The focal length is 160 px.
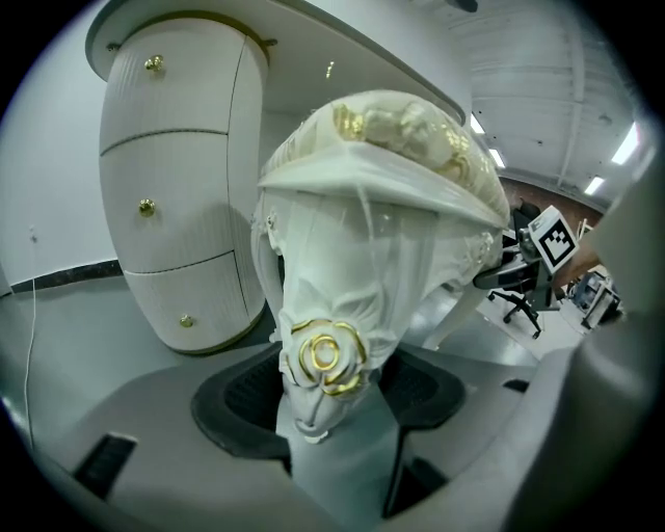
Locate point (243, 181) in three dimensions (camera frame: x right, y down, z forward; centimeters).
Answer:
(-20.5, -19.4, 30.3)

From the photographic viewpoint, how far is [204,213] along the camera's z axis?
24.4cm

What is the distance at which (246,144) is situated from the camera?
27.8cm

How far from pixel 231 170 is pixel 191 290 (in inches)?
10.57

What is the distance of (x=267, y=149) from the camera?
60.0cm

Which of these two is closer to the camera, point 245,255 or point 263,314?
point 245,255

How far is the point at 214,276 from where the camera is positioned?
0.990 ft

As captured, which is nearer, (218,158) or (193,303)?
(218,158)

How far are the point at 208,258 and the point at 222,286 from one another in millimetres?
79

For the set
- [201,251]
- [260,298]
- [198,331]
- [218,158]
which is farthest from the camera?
[260,298]

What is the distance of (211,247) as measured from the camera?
27.9cm

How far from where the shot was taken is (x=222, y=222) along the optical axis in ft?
0.934

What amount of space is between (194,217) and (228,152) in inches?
5.71

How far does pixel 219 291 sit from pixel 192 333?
0.147 metres

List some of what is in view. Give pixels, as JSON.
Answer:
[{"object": "gold rose", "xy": [328, 343]}]

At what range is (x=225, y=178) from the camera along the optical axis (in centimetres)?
25.7

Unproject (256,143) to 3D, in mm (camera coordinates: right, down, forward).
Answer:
(-189, -299, 302)

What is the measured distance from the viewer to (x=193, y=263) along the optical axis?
258 mm
